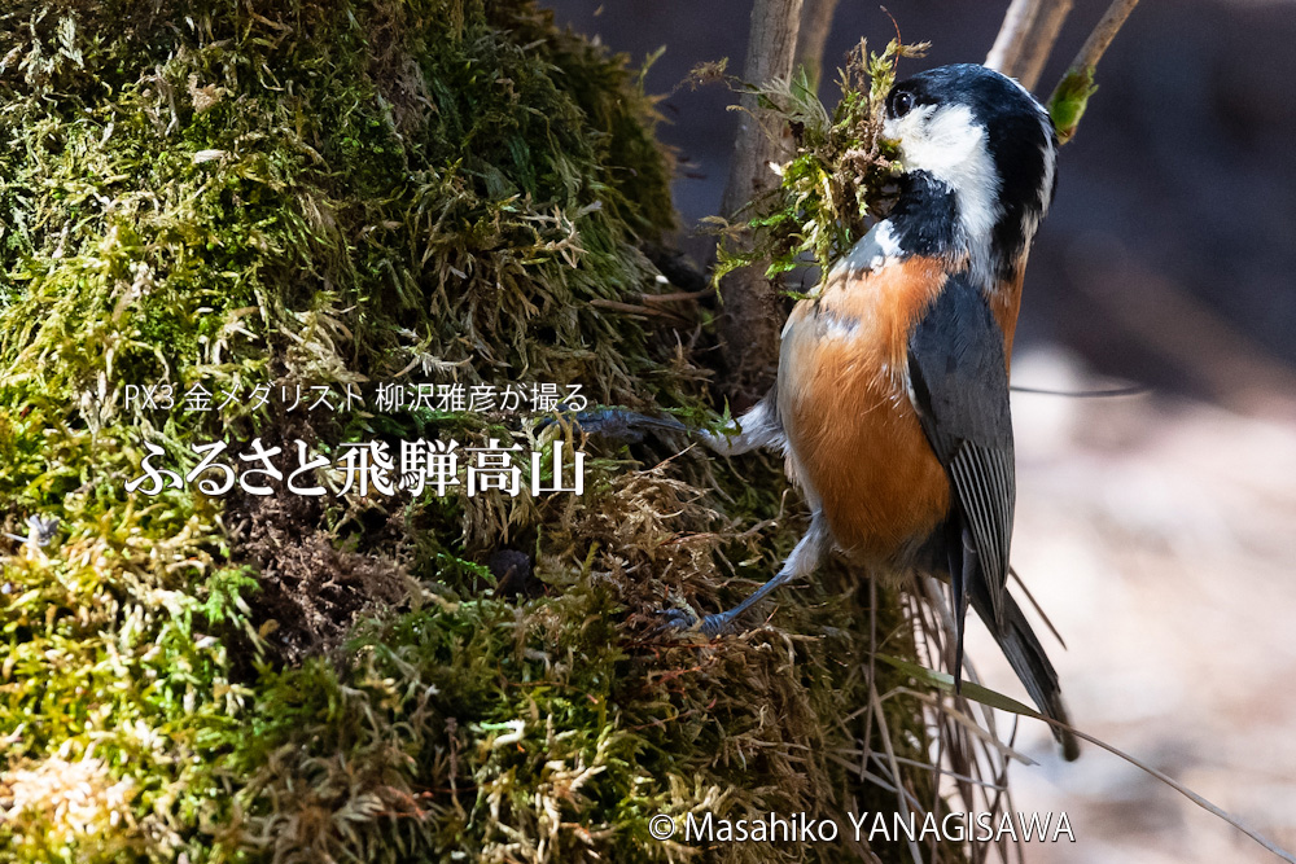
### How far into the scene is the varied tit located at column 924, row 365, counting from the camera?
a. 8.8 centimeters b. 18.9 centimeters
b.

